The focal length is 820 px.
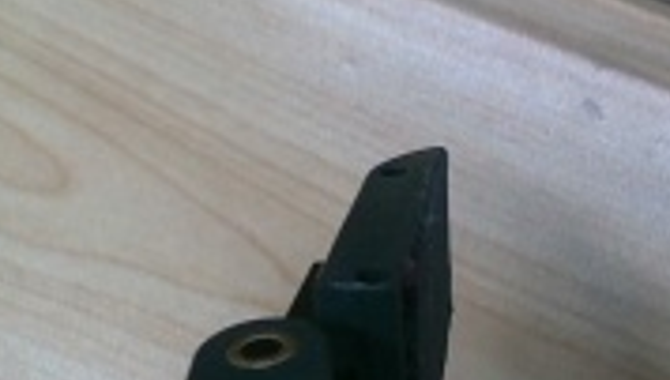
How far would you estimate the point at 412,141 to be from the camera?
134 millimetres

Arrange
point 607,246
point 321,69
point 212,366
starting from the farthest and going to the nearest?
point 321,69
point 607,246
point 212,366

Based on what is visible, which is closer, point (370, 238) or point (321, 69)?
point (370, 238)

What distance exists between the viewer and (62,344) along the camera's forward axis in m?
0.137

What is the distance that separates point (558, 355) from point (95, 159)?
0.269ft

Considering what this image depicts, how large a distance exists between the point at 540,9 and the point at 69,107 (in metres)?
0.081

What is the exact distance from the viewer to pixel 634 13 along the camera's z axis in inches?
5.16

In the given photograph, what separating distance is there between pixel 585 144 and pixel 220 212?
0.195ft

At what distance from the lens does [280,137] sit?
140mm

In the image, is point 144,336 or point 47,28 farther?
point 47,28

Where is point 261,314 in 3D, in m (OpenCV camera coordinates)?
(-0.010, 0.019, 0.132)

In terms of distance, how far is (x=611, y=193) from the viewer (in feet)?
0.404

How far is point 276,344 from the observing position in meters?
0.073

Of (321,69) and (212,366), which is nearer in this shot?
(212,366)

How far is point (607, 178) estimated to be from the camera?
0.124m

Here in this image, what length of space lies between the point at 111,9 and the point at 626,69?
9.0 centimetres

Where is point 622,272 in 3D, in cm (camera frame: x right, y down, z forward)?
(4.4, 1.3, 11.9)

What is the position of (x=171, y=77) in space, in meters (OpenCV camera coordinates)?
(-0.026, -0.019, 0.148)

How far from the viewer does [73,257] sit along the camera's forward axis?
0.464 ft

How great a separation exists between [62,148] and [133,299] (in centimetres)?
3.0

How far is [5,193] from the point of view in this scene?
0.486ft

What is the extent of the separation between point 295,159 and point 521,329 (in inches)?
1.80

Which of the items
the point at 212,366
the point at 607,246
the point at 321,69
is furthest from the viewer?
the point at 321,69
